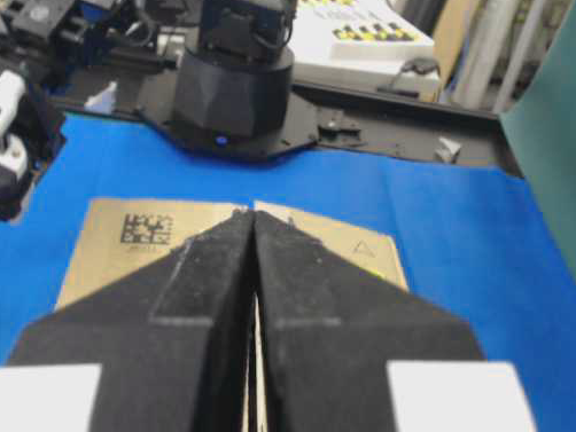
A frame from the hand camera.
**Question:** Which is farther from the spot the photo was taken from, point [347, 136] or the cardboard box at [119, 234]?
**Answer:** point [347, 136]

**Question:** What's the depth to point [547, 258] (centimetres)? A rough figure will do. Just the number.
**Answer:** 72

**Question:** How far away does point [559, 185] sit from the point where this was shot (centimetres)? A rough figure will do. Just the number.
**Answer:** 78

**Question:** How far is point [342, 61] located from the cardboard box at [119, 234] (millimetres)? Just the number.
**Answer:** 733

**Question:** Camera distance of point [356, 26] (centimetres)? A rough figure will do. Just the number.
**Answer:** 122

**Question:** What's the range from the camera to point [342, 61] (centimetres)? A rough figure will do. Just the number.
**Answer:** 113

